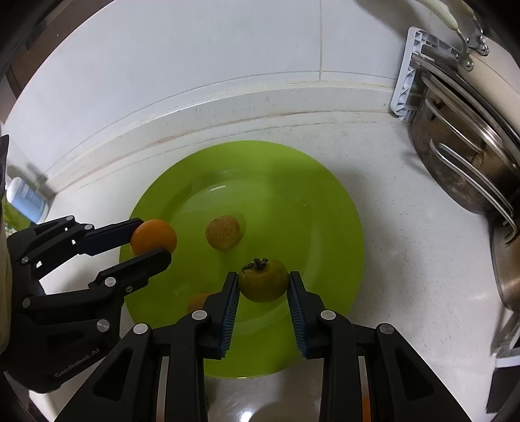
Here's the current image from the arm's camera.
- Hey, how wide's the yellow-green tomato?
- 1.1 inches
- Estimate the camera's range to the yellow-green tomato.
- 4.1 inches
